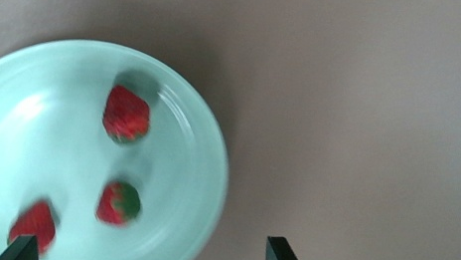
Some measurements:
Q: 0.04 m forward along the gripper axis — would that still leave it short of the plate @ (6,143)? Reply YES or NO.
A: YES
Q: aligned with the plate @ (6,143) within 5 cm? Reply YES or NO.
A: NO
